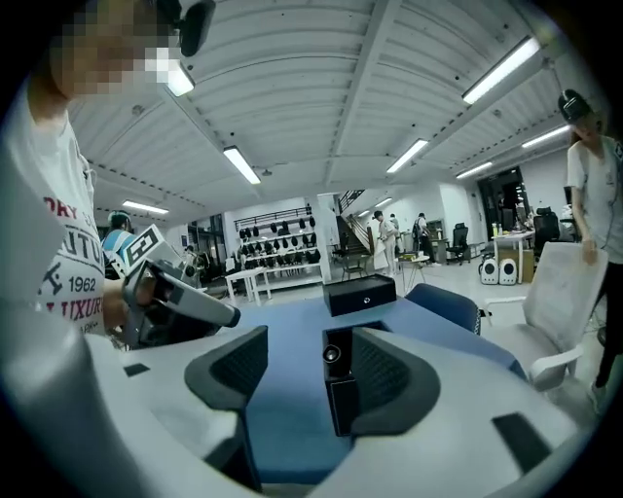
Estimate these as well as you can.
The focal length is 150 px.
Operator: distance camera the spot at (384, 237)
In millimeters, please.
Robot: Roughly 3215 mm from the viewpoint.
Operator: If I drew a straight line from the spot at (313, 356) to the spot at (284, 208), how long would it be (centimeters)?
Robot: It comes to 492.2 cm.
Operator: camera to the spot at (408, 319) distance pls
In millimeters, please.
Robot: Close to 332 mm.
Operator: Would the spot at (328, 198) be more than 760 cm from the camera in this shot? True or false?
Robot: false
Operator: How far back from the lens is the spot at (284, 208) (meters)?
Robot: Roughly 4.795 m.
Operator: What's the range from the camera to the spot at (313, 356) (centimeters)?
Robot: Around 28.0 cm.
